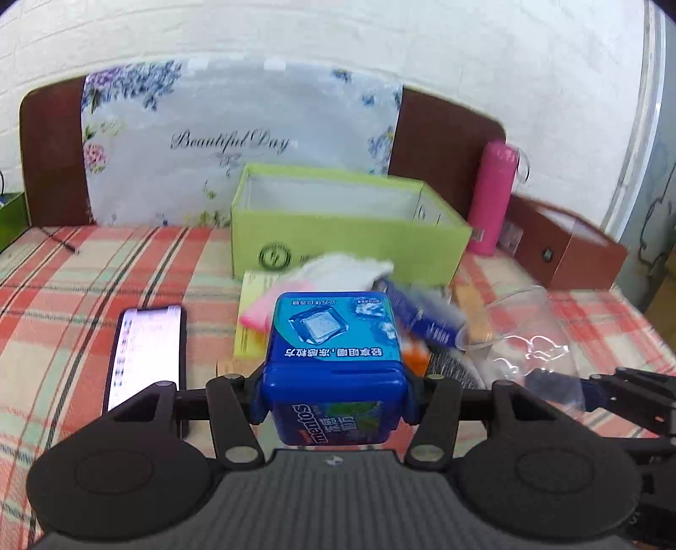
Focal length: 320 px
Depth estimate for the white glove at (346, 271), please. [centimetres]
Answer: The depth is 30.2 centimetres.
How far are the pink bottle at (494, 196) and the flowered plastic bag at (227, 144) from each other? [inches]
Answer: That's roughly 16.7 inches.
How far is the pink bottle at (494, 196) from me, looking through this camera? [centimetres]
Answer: The pink bottle at (494, 196) sits about 45.5 centimetres away.
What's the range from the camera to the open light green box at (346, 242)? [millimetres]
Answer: Somewhere near 337 millimetres.
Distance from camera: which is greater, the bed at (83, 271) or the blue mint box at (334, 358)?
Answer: The bed is further.
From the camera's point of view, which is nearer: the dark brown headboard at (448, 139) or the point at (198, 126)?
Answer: That would be the point at (198, 126).
